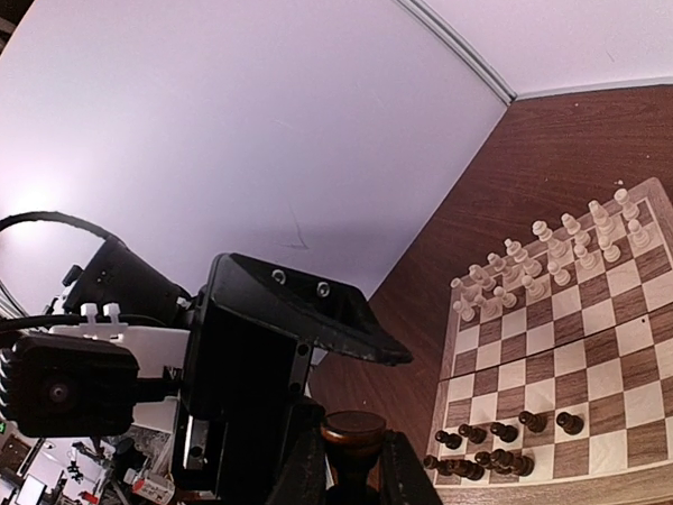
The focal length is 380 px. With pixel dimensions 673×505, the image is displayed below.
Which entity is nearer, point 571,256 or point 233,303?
point 233,303

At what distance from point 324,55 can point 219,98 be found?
21.1cm

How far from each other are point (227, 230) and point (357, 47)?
0.427m

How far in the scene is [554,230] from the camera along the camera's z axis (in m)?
0.406

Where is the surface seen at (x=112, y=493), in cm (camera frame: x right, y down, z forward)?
(-215.7, 230.7, 271.2)

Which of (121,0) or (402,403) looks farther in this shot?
(121,0)

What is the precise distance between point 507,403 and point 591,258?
156 mm

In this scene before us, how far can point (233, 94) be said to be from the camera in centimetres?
63.2

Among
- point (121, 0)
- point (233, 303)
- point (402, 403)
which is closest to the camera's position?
point (233, 303)

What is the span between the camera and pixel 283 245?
0.719m

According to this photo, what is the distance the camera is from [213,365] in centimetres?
14.6

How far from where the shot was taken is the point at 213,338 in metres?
0.146

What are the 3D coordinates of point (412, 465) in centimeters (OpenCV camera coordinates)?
(1.6, 4.7, 7.4)

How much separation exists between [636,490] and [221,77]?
0.774m

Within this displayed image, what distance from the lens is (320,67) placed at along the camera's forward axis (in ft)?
2.136

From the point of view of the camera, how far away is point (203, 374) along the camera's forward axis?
5.66 inches

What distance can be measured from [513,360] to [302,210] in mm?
483

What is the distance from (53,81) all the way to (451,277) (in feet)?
2.633

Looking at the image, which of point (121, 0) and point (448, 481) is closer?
point (448, 481)

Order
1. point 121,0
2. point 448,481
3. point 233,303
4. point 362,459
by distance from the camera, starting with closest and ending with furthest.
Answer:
point 362,459, point 233,303, point 448,481, point 121,0

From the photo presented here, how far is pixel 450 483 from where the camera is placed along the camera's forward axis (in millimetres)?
297

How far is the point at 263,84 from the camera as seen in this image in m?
0.638

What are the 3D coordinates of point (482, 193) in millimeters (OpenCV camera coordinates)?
(241, -97, 592)
